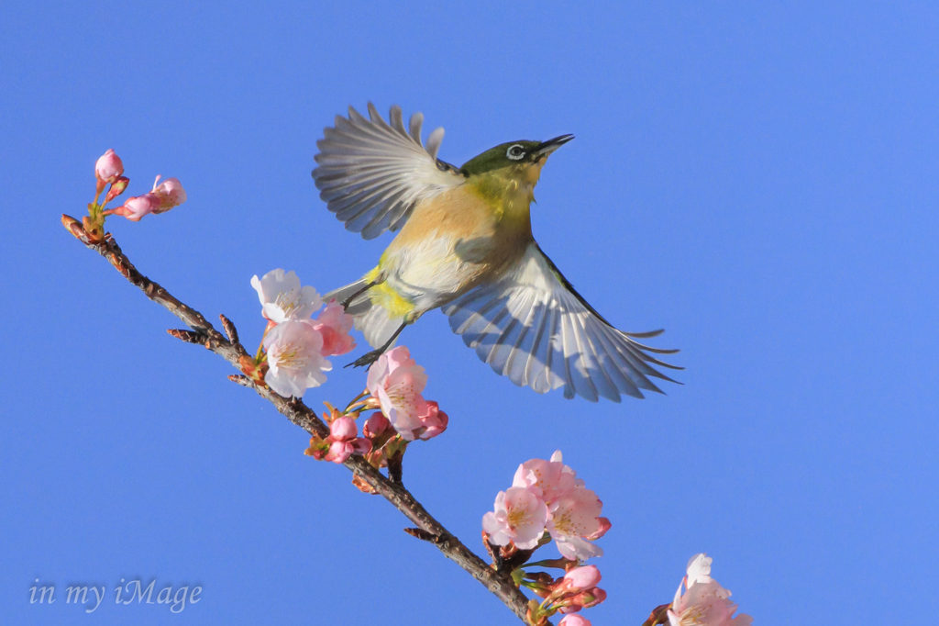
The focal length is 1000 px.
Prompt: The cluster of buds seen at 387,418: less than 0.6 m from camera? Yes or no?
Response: Yes.

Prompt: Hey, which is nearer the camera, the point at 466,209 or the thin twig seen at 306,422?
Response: thin twig seen at 306,422

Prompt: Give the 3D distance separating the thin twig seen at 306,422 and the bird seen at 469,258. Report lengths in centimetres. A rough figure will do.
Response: 12

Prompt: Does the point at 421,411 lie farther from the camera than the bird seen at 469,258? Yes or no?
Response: No.

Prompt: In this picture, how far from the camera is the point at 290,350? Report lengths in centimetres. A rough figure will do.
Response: 30

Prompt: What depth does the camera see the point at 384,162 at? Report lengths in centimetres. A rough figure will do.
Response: 42

